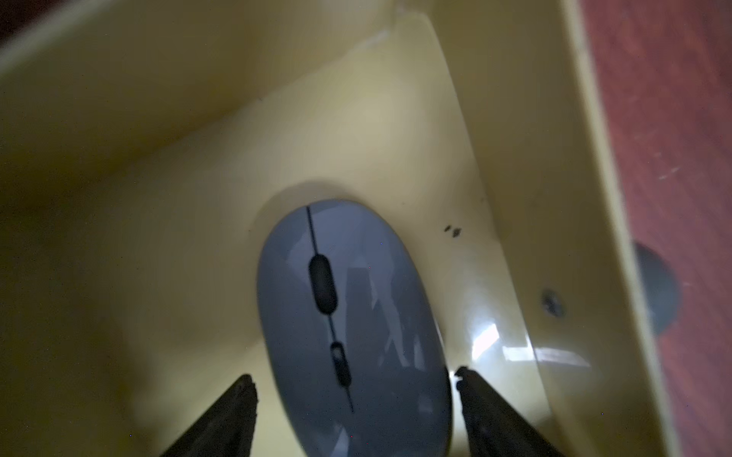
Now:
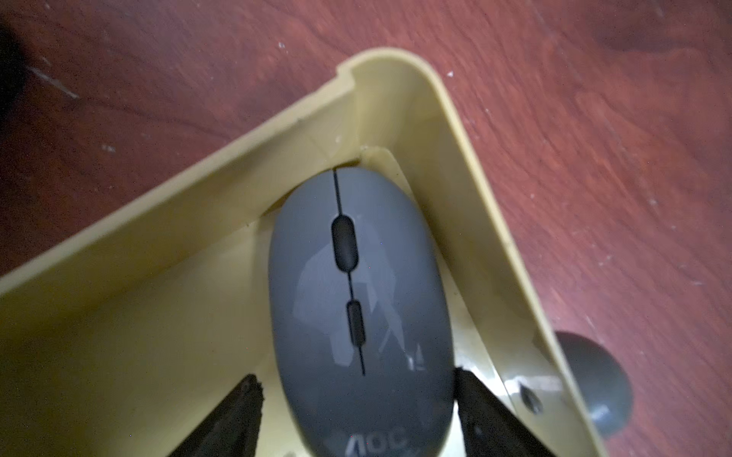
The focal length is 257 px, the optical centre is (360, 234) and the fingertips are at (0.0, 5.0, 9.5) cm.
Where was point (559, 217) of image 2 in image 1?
[622, 115]
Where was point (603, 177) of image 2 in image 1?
[691, 68]
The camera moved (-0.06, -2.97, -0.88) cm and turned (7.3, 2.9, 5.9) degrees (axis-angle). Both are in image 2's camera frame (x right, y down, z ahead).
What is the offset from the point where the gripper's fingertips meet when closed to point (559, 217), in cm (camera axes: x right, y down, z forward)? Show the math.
Same point in image 1: (622, 115)
Lens distortion: small
With the camera's turn undone = (622, 115) rotated by (-7.3, -2.9, -5.9) degrees = (574, 134)
Shift in y = 134 - 217 = -83 px
Pixels from centre = 134 - 234 = -100 px
Depth = (focal length * move down - pixels from centre * move ahead) / shift = (257 * (-2.97) - (-100) * (-0.88)) / (-83) = (-763.29 - 88) / (-83) = -851.29 / (-83) = 10.3 cm
Right of the camera = (x - centre x) * depth / focal length = (559 - 360) * 10.3 / 257 = 8.0 cm
Down from the camera = (y - centre y) * depth / focal length = (217 - 234) * 10.3 / 257 = -0.7 cm
From the fingertips = (right, down, depth) - fingertips = (8.0, -0.7, 10.3) - (0.0, 5.0, 9.5) = (8.0, -5.7, 0.8) cm
Would the fingertips close on that exact spot? no
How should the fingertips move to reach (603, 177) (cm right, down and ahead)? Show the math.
Same point in image 1: (691, 68)
Lens distortion: small
With the camera's turn undone = (691, 68) rotated by (-7.3, -2.9, -5.9) degrees = (622, 91)
Shift in y = 91 - 177 = -86 px
Pixels from centre = 91 - 234 = -143 px
Depth = (focal length * move down - pixels from centre * move ahead) / shift = (257 * (-2.97) - (-143) * (-0.88)) / (-86) = (-763.29 - 125.84) / (-86) = -889.13 / (-86) = 10.3 cm
Right of the camera = (x - centre x) * depth / focal length = (603 - 360) * 10.3 / 257 = 9.7 cm
Down from the camera = (y - centre y) * depth / focal length = (177 - 234) * 10.3 / 257 = -2.3 cm
From the fingertips = (right, down, depth) - fingertips = (9.7, -2.3, 10.3) - (0.0, 5.0, 9.5) = (9.7, -7.3, 0.8) cm
Would the fingertips close on that exact spot? no
